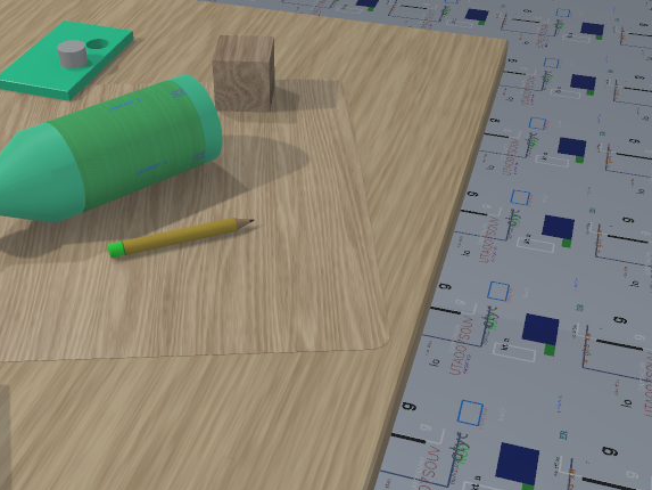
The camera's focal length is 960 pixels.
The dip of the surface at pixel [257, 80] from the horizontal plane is 90 degrees.
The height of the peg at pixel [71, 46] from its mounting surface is 1.5 centimetres.
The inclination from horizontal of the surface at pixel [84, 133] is 27 degrees.
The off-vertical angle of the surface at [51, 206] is 9 degrees.
